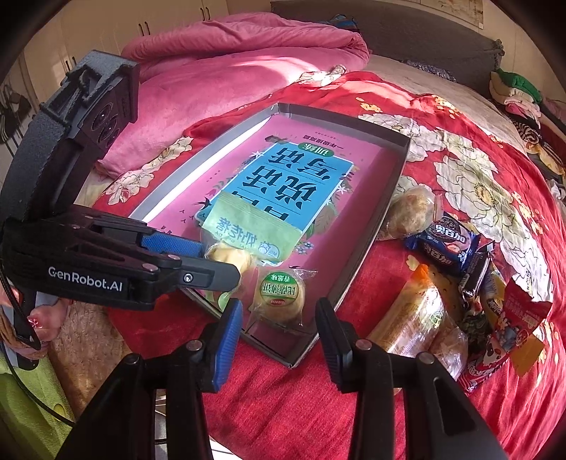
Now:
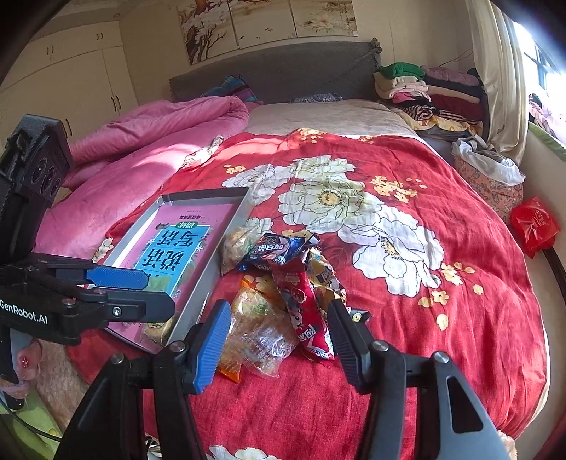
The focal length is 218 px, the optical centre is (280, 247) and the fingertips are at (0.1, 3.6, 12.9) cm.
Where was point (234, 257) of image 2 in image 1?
[408, 227]
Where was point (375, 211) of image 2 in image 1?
[525, 237]
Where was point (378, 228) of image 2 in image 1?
[526, 259]
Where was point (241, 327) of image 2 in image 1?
[417, 341]
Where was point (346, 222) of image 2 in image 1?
[505, 235]
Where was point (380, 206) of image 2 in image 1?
[527, 233]
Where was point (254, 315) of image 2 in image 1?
[430, 326]
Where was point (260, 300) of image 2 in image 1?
[440, 306]
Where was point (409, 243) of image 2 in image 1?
[539, 287]
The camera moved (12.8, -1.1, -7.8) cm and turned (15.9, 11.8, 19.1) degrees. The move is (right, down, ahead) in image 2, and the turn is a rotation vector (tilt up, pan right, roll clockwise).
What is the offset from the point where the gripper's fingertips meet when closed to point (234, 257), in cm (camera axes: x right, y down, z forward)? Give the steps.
Same point in image 1: (408, 227)
Lens distortion: too large to triangulate
Depth ≈ 26.3 cm
Right of the camera = (x - centre x) · depth / focal length = (234 - 280) · 26.3 / 218 = -5.5 cm
Down from the camera = (y - centre y) · depth / focal length = (257 - 247) · 26.3 / 218 = 1.2 cm
From the fingertips = (right, down, depth) - fingertips = (-5.5, 1.2, 26.3) - (0.1, 3.6, 12.9) = (-5.6, -2.4, 13.4) cm
Between the fingers? no
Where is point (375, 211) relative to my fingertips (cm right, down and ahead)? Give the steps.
Same point in image 1: (525, 237)
Lens distortion: too large to triangulate
Depth ≈ 28.4 cm
Right of the camera ≈ 13.5 cm
Down from the camera ≈ -5.2 cm
From the fingertips = (right, down, depth) - fingertips = (13.5, -5.2, 28.4) - (0.1, 3.6, 12.9) = (13.4, -8.8, 15.5) cm
Between the fingers? no
